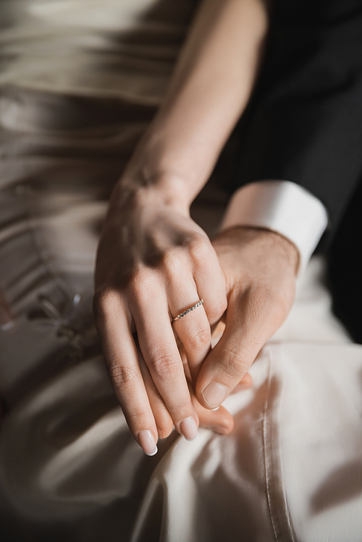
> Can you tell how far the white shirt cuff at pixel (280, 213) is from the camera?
About 13.4 inches
